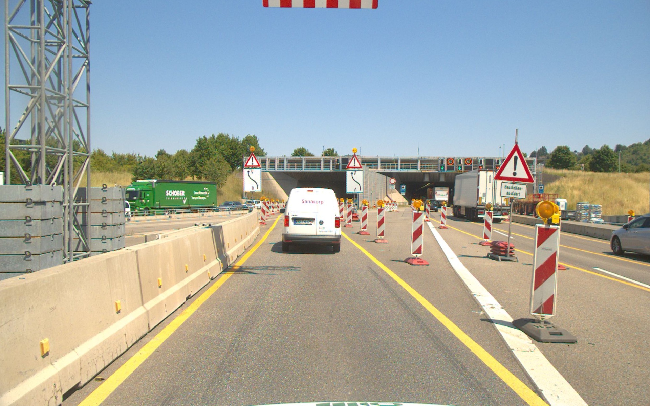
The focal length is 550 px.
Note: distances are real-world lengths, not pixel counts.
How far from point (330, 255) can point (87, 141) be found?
7031 millimetres

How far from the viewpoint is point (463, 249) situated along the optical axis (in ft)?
59.5

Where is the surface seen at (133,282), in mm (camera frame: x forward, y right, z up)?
(5846, -2100, -844)

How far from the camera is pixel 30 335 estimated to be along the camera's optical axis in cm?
363

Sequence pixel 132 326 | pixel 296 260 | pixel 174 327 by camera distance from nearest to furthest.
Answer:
pixel 132 326 < pixel 174 327 < pixel 296 260

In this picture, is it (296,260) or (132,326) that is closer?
(132,326)

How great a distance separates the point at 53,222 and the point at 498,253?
11.7 m

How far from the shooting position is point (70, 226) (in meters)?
9.52

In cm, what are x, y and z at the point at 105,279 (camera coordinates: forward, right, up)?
(504, -208, -71)

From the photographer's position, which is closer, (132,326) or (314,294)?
(132,326)

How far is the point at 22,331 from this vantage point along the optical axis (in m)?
3.57

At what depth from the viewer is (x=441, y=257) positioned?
15136 mm

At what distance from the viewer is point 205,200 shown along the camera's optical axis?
240ft

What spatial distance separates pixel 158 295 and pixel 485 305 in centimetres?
462

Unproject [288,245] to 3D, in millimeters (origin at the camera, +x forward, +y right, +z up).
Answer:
(15803, -1192, -1251)

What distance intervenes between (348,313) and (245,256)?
7417 mm

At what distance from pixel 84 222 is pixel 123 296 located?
5752 mm

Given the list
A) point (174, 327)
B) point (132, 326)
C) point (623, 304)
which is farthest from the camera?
point (623, 304)

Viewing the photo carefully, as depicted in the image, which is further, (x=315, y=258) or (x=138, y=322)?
(x=315, y=258)

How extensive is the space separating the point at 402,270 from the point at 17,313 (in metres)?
9.25

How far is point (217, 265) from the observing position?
10.7 meters

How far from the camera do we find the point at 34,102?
368 inches

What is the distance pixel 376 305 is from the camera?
26.4 feet
